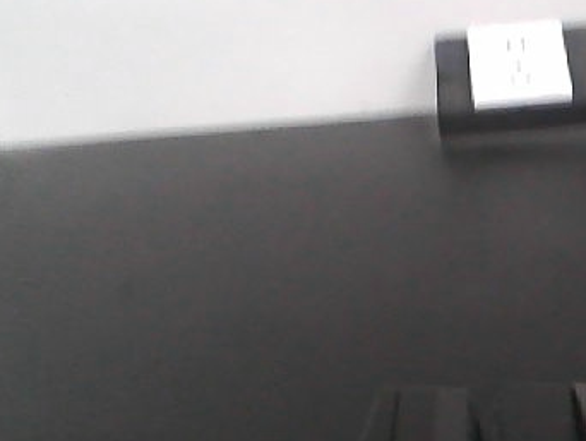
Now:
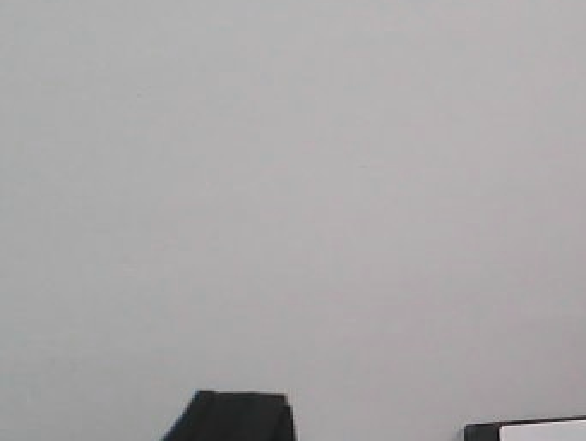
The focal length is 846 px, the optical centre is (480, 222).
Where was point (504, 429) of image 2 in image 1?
[471, 30]
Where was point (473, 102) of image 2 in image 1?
out of view
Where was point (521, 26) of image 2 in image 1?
out of view
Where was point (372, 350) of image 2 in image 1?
out of view
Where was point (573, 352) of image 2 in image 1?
out of view
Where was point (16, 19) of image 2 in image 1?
out of view
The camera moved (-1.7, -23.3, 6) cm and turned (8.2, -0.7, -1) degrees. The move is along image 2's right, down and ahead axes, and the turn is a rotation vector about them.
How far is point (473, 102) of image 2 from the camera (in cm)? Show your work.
Same point in image 1: out of view, so can't triangulate
Depth ≈ 65.4 cm
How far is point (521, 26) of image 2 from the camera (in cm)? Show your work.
Same point in image 1: out of view, so can't triangulate
Depth ≈ 63.9 cm
